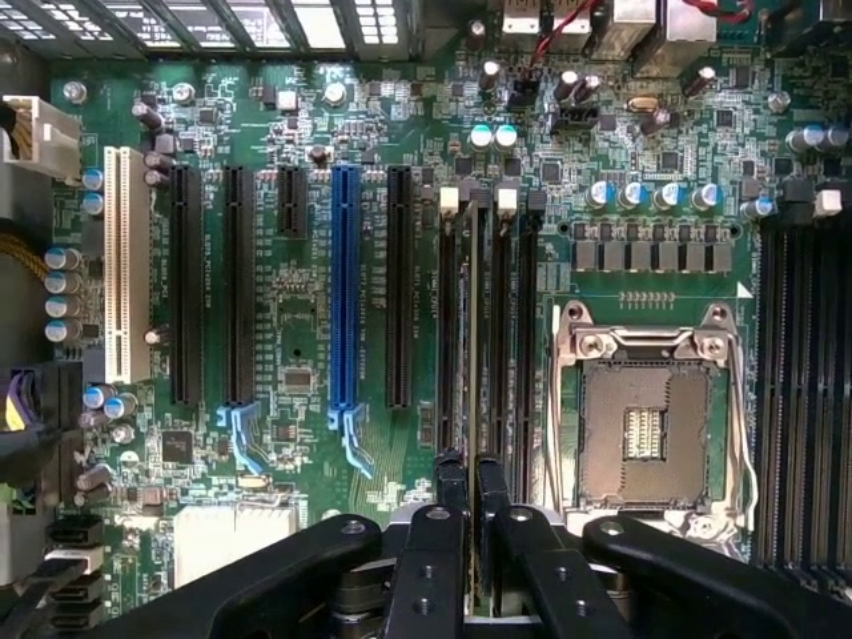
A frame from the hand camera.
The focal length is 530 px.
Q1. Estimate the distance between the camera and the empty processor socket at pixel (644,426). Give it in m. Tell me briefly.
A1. Maybe 0.203 m.

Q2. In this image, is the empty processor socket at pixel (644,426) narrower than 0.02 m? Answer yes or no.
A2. No

